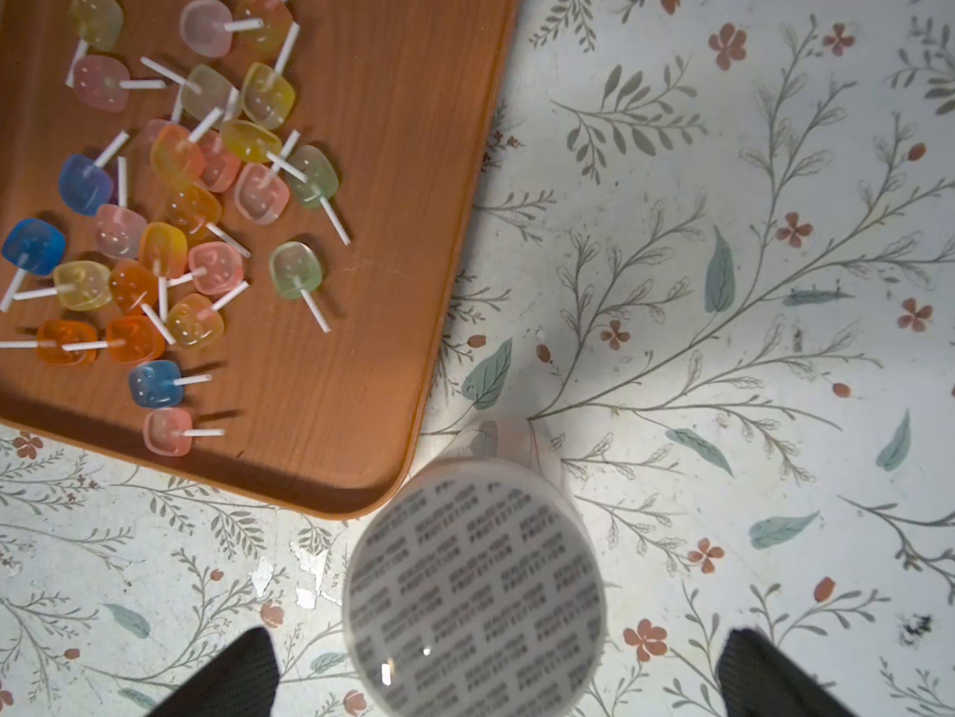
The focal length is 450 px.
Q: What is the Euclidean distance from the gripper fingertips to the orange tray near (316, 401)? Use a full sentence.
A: The gap from the gripper tips to the orange tray is around 15.5 cm.
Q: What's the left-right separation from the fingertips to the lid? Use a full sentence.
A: Relative to the jaws, the side-to-side position of the lid is 0.7 cm to the left.
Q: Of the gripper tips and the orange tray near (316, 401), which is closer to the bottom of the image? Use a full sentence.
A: The gripper tips are nearer the bottom of the image than the orange tray near (316, 401).
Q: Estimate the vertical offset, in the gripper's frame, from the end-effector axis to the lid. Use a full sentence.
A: Aligning the fingers with the lid, as seen in the wrist camera, takes a vertical move of 1.5 cm up.
